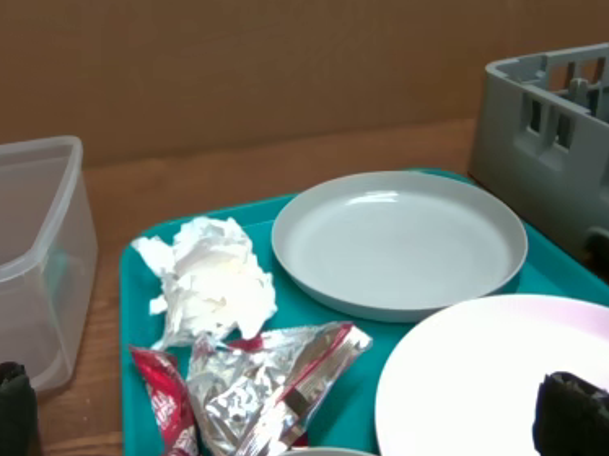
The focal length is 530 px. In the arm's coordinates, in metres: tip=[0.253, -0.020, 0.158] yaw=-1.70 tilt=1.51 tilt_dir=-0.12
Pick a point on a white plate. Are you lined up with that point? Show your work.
White plate: pixel (399, 243)
Spot straight below the gripper: below the image
Error right in the image ~ 0.076 m
Error up in the image ~ 0.284 m
Image right, in the arm's axes = (cos(yaw), sin(yaw)) = (cos(-1.70), sin(-1.70)) = (-0.129, -0.992)
Image up, in the arm's axes = (-sin(yaw), cos(yaw)) = (0.992, -0.129)
Move = error right * image right + error up * image up = 0.076 * (-0.129, -0.992) + 0.284 * (0.992, -0.129) = (0.272, -0.112) m
New position = tip + move = (0.253, -0.020) + (0.272, -0.112) = (0.525, -0.132) m
Length of the move = sqrt(0.272**2 + (-0.112)**2) = 0.294 m
Lined up (within 0.02 m)? 0.294 >= 0.02, so no
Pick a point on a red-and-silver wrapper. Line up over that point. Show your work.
Red-and-silver wrapper: pixel (261, 380)
Spot straight below the gripper: below the image
Error right in the image ~ -0.024 m
Error up in the image ~ 0.129 m
Image right, in the arm's axes = (cos(yaw), sin(yaw)) = (cos(-1.70), sin(-1.70)) = (-0.129, -0.992)
Image up, in the arm's axes = (-sin(yaw), cos(yaw)) = (0.992, -0.129)
Move = error right * image right + error up * image up = -0.024 * (-0.129, -0.992) + 0.129 * (0.992, -0.129) = (0.131, 0.007) m
New position = tip + move = (0.253, -0.020) + (0.131, 0.007) = (0.384, -0.013) m
Length of the move = sqrt(0.131**2 + 0.007**2) = 0.131 m
Lined up already (within 0.02 m)? 0.131 >= 0.02, so no
